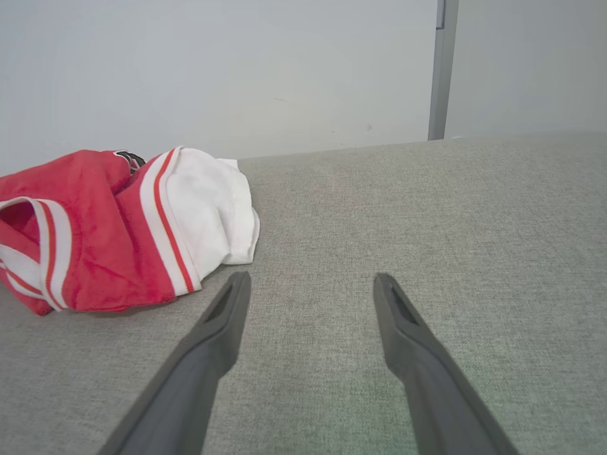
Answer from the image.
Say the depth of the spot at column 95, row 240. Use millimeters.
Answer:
192 mm
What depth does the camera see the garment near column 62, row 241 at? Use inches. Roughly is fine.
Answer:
7 in
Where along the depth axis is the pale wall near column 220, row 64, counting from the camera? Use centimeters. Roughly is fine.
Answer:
51 cm
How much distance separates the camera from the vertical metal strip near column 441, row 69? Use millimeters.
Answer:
526 mm
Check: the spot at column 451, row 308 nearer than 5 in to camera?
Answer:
no
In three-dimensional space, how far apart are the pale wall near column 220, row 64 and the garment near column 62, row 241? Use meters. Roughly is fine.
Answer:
0.43 m
